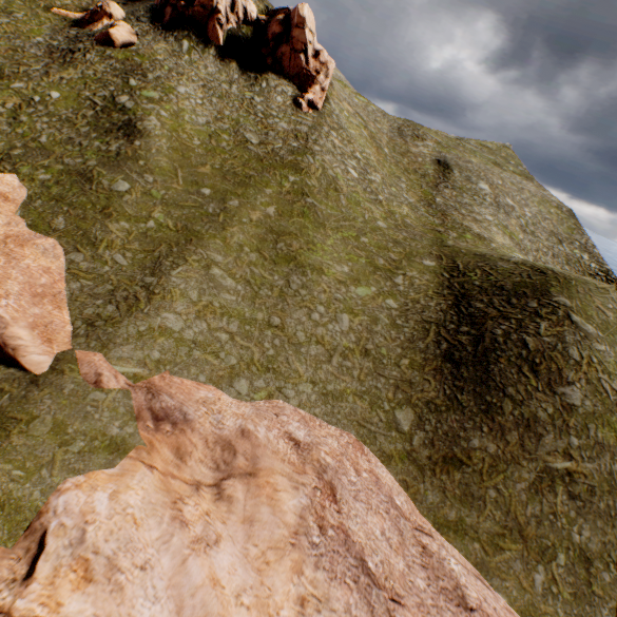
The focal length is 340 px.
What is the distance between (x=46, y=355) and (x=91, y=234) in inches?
388

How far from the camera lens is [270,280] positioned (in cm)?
2477

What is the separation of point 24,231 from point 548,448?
117 feet

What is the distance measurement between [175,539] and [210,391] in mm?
6748

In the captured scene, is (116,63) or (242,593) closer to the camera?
(242,593)

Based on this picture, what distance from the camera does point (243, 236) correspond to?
26379 mm

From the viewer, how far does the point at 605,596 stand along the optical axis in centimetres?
1851

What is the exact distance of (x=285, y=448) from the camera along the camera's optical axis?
17076mm

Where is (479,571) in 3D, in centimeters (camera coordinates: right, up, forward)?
(848, -1306, 1740)

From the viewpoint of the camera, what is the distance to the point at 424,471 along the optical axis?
19674 millimetres

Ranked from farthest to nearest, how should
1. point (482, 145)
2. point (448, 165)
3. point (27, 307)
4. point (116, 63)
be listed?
point (482, 145), point (448, 165), point (116, 63), point (27, 307)

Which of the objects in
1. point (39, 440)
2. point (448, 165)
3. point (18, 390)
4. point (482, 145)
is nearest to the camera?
point (39, 440)

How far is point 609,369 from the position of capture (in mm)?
23435

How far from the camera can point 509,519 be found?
1891 centimetres

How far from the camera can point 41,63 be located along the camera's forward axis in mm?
32819

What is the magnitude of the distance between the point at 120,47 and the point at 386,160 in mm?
34702

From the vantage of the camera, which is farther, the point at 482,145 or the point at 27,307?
the point at 482,145

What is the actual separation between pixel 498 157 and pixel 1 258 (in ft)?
280

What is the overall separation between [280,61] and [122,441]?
46984 millimetres

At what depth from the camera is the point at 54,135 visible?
2796 centimetres

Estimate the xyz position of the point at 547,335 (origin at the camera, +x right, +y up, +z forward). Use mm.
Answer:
(16328, -1845, 23695)

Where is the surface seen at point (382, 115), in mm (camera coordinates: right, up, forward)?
(13479, 35517, 61754)

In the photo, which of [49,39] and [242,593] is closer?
[242,593]
